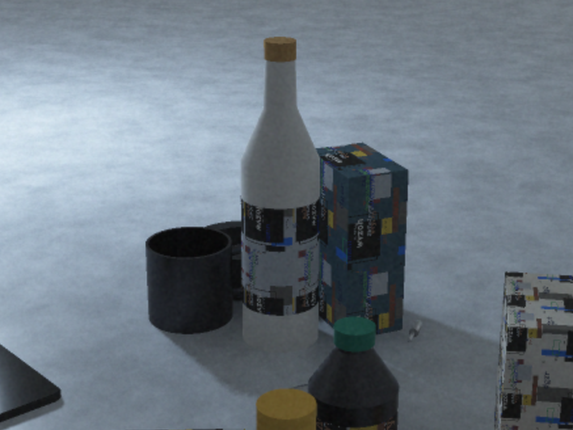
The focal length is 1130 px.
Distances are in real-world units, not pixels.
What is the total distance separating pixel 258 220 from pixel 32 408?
0.865 feet

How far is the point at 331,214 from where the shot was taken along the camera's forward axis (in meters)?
1.116

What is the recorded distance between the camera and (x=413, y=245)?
1.362 m

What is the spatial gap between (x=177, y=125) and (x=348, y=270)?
80.9 cm

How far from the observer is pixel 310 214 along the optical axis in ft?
3.500

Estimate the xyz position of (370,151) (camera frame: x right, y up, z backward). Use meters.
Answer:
(0.085, 0.065, -1.143)

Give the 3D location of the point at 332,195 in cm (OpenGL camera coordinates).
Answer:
(4.5, 1.9, -110.6)

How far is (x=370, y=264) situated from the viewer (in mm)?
1107

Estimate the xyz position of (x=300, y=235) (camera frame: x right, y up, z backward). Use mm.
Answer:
(14, -19, -1067)

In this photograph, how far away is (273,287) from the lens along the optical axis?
1081 millimetres

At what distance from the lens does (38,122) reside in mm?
1858

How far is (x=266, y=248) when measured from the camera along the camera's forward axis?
3.504 ft

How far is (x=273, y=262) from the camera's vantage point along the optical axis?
1.071 metres

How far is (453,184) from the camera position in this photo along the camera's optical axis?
1575 millimetres

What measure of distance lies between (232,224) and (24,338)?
0.915 feet
